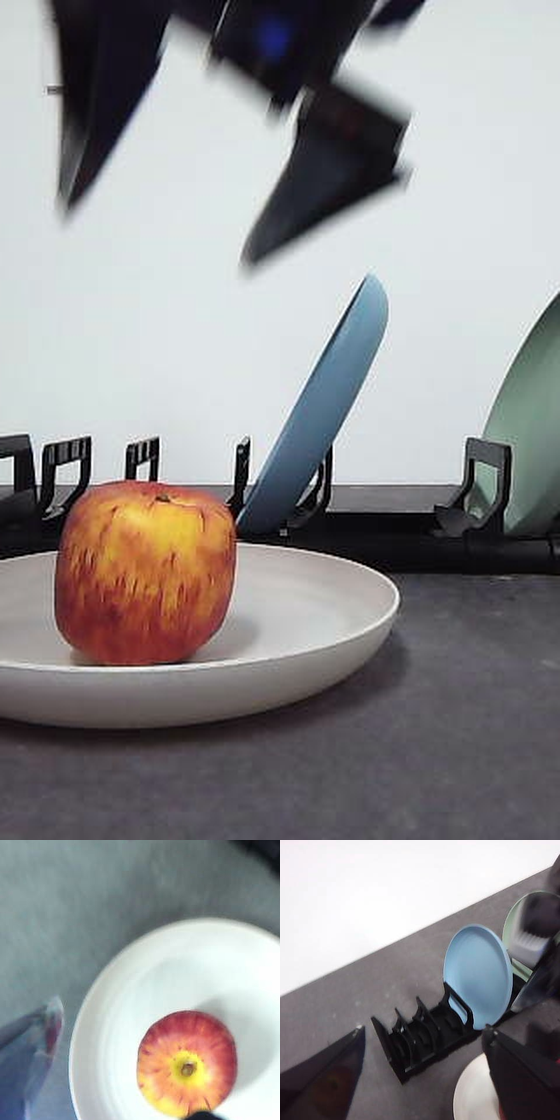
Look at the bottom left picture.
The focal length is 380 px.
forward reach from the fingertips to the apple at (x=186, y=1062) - 7.6 centimeters
